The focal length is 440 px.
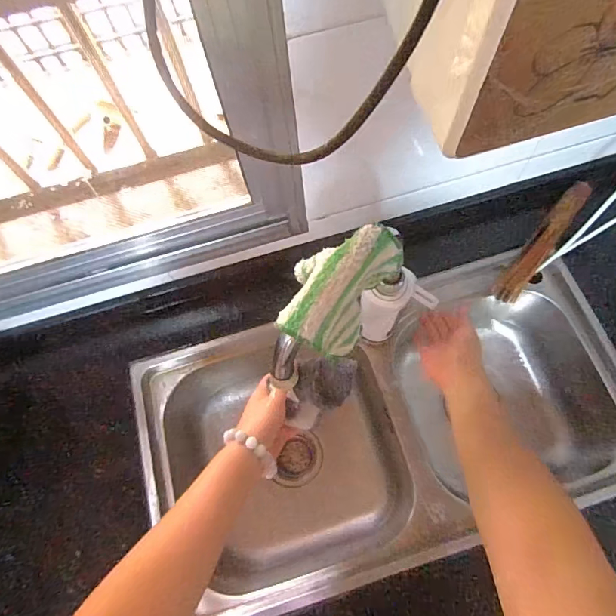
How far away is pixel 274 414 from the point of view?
51.3cm

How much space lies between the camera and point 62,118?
75.5 centimetres

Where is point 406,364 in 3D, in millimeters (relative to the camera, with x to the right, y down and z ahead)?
(183, 104, 803)

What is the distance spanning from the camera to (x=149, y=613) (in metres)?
0.35

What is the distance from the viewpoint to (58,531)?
69.2 cm

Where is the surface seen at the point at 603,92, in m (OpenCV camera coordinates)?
(0.167, -0.122, 0.240)

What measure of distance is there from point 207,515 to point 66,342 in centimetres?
41.3

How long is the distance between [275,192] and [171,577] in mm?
448

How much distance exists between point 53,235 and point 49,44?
0.964ft

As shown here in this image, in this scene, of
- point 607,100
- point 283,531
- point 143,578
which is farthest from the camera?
point 283,531

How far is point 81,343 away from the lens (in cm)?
71.0

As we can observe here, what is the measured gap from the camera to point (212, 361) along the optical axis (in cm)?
75.0

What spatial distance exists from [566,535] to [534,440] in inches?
20.05

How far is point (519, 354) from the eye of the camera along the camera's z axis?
83.0cm

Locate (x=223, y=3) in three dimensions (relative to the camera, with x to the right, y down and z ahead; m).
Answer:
(-0.069, -0.248, 0.354)

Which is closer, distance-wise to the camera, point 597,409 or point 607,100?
point 607,100

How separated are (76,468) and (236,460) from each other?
1.295ft

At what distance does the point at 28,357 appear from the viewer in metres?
0.67

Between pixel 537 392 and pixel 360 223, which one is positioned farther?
pixel 537 392

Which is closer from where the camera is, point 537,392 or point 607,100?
point 607,100

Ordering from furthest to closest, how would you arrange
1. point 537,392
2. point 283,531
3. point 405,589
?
1. point 283,531
2. point 537,392
3. point 405,589

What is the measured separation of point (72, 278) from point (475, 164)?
65.8 cm

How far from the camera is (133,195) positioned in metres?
0.72
